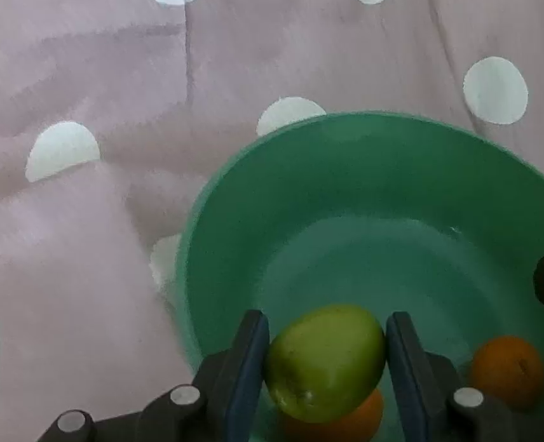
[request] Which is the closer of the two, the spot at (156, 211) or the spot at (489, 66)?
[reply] The spot at (156, 211)
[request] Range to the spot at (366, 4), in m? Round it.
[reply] Around 0.34 m
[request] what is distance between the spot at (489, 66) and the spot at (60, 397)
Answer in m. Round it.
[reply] Around 0.43 m
